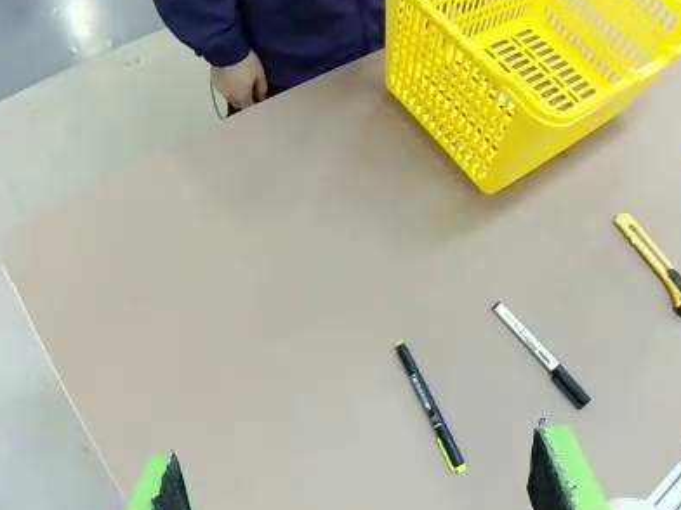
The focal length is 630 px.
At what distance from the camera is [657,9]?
668 mm

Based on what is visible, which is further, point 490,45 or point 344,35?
point 344,35

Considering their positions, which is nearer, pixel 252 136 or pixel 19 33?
pixel 252 136

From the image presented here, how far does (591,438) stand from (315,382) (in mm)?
282

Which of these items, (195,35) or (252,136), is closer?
(252,136)

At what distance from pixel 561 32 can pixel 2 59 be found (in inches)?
69.51

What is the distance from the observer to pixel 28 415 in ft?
4.345

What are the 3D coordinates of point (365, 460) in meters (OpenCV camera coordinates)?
(0.023, 0.183, 0.541)

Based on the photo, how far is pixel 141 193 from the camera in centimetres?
62.8

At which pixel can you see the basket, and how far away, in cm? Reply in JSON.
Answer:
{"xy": [542, 32], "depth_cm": 81.2}

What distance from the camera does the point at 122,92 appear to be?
178.6cm

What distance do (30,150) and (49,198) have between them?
194mm

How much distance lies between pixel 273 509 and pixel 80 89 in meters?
1.639

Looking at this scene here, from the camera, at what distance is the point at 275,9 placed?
2.688 ft

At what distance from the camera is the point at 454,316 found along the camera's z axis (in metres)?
0.615

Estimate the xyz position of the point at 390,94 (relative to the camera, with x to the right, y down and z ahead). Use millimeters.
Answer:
(60, -191, 730)

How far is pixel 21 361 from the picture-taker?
1.378m

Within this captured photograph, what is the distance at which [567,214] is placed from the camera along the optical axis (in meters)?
0.692
